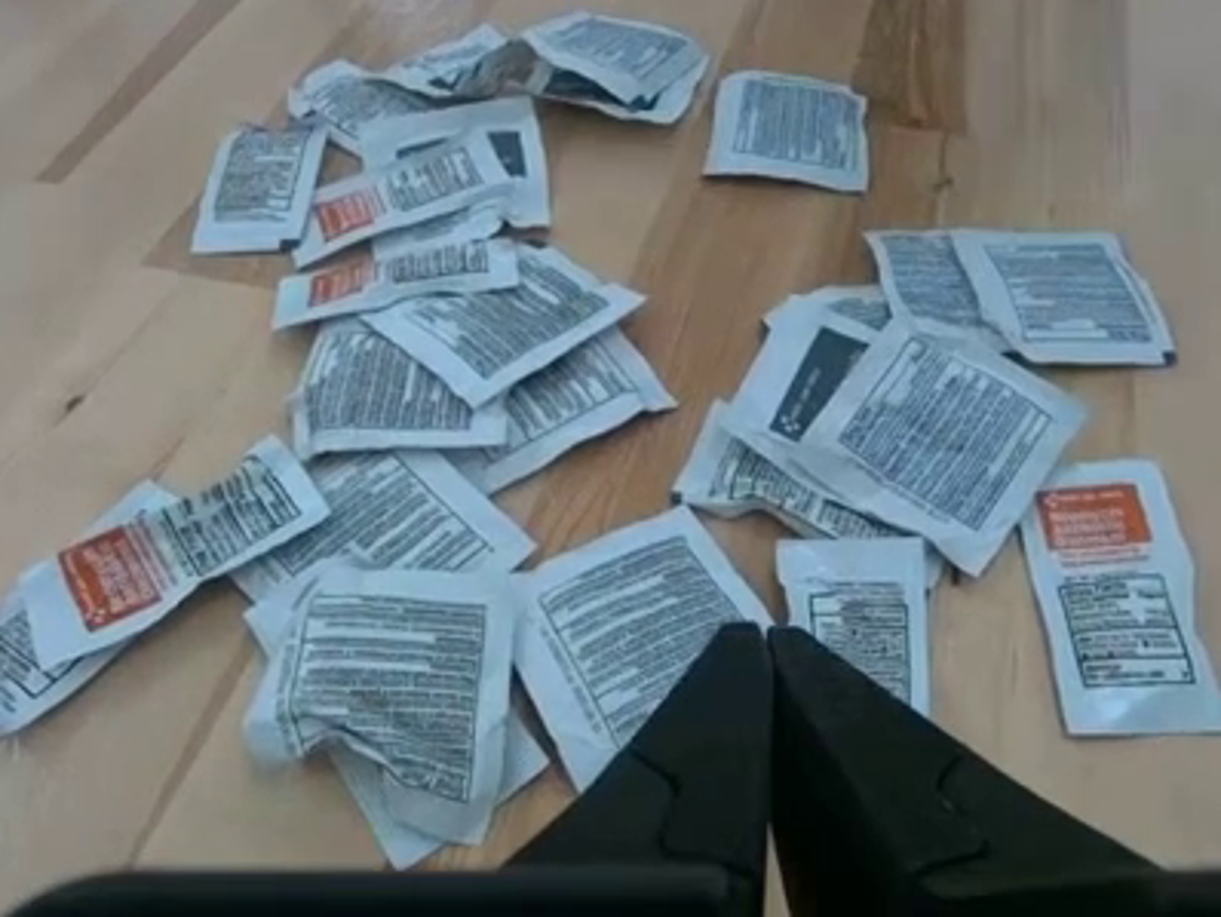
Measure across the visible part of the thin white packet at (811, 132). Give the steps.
Actual size ≈ 4.6 cm
Edge pixels: (717, 119), (866, 140)
Size in pixels = sqrt((866 - 717)^2 + (140 - 119)^2) = 150 px
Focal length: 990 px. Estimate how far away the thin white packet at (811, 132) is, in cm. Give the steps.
Distance = focal length * actual size / size in pixels = 990 * 4.6 / 150 = 30.4 cm
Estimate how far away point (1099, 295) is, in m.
0.259
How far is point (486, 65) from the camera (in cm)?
31.2
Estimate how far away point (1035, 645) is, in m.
0.201
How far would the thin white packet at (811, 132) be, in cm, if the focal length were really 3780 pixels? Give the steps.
Distance = focal length * actual size / size in pixels = 3780 * 4.6 / 150 = 115.9 cm
